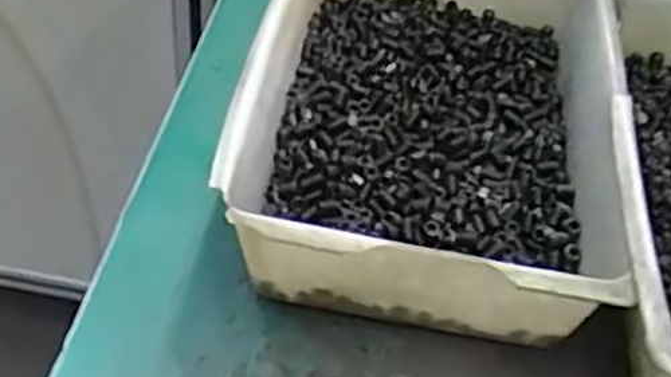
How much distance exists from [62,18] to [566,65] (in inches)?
20.85

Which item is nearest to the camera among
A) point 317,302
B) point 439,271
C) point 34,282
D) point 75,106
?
point 439,271

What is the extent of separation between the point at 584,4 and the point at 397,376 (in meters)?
0.190

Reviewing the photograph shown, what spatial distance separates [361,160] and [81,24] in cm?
52.7

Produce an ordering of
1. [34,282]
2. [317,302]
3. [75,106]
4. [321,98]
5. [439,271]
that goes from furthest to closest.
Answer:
[34,282] > [75,106] > [321,98] > [317,302] > [439,271]

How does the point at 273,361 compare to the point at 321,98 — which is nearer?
the point at 273,361

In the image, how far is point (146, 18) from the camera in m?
0.781

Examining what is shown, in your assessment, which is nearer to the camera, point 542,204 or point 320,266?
point 320,266

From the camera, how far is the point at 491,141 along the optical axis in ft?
1.162

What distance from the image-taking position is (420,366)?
299mm

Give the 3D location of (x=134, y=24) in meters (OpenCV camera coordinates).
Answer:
(-0.184, -0.150, 0.786)

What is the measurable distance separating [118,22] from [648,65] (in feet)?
1.752

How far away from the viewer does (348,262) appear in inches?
10.79

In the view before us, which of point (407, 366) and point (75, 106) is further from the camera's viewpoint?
point (75, 106)

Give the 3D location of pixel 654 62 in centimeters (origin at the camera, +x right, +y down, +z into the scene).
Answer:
(13.6, -5.4, 37.7)

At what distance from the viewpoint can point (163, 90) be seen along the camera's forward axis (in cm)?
81.6

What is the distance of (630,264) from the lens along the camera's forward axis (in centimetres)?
26.6

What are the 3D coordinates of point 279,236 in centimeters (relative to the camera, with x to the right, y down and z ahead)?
(-1.7, 1.5, 26.9)

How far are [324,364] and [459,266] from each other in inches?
2.36

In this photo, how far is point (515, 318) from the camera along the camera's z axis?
288 mm

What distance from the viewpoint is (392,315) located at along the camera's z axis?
0.995 ft

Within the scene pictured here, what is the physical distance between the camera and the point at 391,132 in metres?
0.341
